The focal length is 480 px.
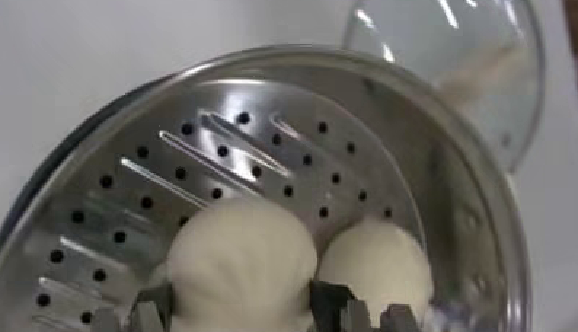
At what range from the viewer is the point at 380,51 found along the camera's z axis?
1.695 feet

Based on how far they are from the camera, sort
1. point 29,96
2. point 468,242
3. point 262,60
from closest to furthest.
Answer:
point 262,60 → point 468,242 → point 29,96

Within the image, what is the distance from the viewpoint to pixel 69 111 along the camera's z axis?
364mm

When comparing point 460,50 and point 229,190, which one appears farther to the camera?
point 460,50

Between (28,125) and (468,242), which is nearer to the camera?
(468,242)

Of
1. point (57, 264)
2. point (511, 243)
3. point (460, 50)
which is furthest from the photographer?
point (460, 50)

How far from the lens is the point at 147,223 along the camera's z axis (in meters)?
0.25

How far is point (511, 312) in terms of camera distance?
0.30 metres

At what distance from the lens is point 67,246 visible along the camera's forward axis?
0.759 feet

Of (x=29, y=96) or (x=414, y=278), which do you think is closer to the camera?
(x=414, y=278)

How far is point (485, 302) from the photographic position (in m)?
0.31

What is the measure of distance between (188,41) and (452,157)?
0.787 feet

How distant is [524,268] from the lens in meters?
0.29

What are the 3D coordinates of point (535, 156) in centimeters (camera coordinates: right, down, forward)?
(29.9, -1.1, 63.7)

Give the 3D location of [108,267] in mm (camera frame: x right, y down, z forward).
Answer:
(-96, 54, 243)

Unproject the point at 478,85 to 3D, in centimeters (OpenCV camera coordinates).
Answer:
(18.0, -7.8, 49.6)

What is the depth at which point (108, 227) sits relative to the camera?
0.24 metres

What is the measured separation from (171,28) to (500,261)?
303mm

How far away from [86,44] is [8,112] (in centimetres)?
8.2

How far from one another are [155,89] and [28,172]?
0.22 metres

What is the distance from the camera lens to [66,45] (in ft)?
1.19

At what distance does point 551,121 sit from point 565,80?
0.188ft

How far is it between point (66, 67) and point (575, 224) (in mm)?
656
